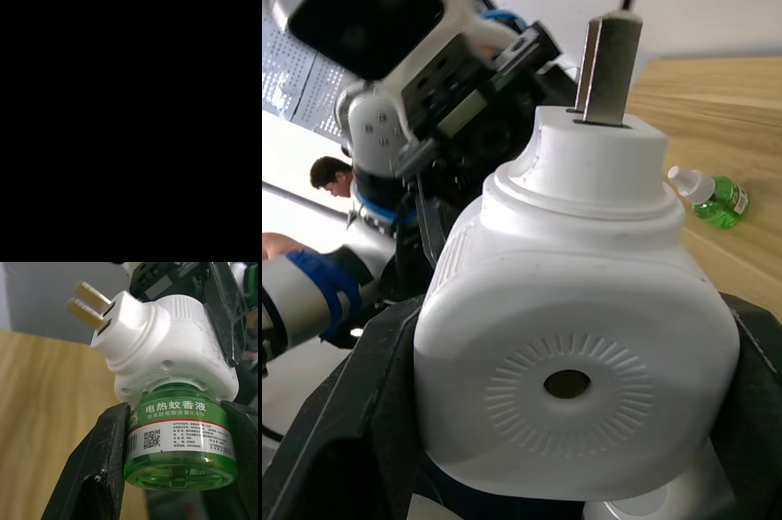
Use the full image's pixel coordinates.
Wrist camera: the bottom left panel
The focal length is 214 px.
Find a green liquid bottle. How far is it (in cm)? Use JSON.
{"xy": [180, 442], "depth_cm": 6.5}
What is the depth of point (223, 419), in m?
0.08
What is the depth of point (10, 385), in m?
0.41
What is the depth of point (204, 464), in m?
0.06
